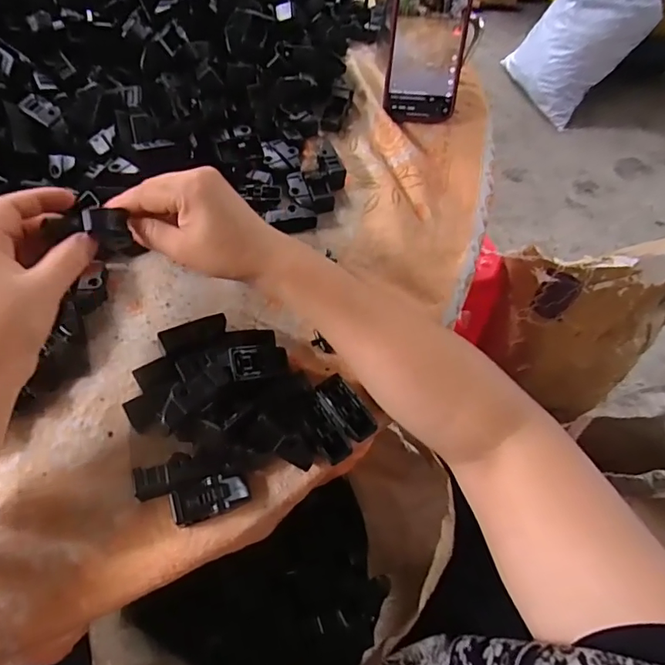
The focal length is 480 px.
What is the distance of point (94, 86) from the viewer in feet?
1.326

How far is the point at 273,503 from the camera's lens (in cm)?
32.4

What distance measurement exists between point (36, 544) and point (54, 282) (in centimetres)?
15.9

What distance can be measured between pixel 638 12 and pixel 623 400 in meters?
1.097

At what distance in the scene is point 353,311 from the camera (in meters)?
0.328

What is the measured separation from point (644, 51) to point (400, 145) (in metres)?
1.168

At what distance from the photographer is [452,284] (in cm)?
41.7

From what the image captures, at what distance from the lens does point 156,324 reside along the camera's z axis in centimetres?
37.2

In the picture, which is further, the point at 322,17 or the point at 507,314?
the point at 507,314

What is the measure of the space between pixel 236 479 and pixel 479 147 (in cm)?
39.8

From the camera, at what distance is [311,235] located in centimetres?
43.0

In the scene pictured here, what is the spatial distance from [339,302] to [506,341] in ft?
1.996

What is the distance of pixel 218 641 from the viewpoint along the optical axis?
508 millimetres

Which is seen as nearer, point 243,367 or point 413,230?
point 243,367

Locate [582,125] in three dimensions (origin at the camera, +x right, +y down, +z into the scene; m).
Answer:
(0.685, -0.573, 1.363)

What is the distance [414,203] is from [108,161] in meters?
0.276

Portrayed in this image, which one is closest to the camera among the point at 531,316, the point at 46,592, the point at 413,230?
the point at 46,592

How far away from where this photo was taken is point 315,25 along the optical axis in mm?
526

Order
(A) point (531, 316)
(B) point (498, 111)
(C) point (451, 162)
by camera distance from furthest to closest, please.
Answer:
(B) point (498, 111) → (A) point (531, 316) → (C) point (451, 162)

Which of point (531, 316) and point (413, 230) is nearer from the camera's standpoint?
point (413, 230)

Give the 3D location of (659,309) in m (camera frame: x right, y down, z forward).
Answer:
(0.506, -0.037, 0.785)

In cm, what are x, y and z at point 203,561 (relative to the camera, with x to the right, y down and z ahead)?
(-8.2, 14.3, 30.3)

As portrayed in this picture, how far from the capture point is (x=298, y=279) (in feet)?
1.052
